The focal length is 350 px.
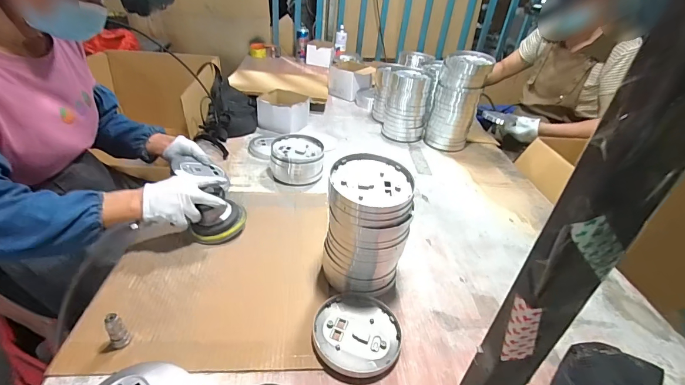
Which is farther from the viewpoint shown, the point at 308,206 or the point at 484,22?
the point at 484,22

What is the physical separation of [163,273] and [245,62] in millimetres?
1250

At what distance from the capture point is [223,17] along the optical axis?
177.9 cm

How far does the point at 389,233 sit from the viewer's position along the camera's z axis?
58.5cm

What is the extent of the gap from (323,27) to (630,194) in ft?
6.017

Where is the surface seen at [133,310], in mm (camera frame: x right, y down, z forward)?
(-326, 183, 549)

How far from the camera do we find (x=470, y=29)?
1.844 metres

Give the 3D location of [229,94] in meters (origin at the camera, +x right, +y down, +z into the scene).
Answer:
(-0.361, -0.314, 1.127)

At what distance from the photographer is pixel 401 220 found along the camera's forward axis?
54.3 cm

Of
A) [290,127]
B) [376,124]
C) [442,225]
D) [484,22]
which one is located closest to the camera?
[442,225]

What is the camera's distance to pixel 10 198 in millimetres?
524

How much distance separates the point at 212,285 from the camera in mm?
609

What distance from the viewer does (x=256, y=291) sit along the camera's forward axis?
608 millimetres

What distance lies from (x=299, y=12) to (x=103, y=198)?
1.502 m

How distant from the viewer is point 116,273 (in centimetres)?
59.9

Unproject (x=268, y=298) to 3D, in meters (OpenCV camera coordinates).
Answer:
(-0.125, 0.180, 0.599)

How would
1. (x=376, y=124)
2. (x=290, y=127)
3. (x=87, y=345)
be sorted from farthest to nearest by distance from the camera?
(x=376, y=124)
(x=290, y=127)
(x=87, y=345)

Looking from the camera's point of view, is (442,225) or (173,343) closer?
(173,343)

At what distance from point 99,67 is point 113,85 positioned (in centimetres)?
7.5

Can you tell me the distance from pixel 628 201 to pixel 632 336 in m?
0.645

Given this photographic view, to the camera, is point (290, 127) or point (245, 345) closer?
point (245, 345)

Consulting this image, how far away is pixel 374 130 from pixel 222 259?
2.285ft

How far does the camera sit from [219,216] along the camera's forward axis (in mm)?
692
